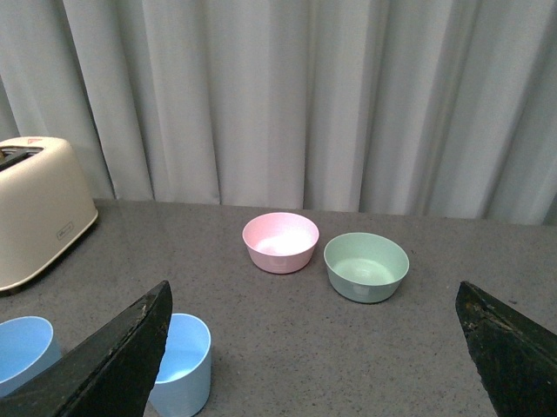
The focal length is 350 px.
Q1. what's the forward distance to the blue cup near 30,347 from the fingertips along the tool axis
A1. 161 millimetres.

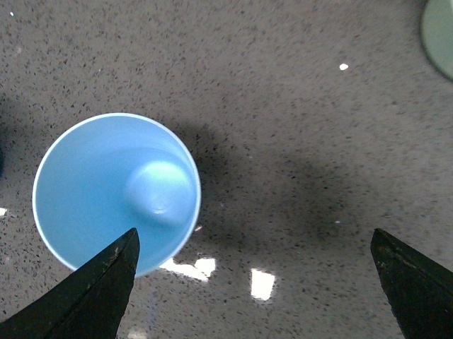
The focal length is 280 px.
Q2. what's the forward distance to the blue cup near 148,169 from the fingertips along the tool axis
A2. 106 millimetres.

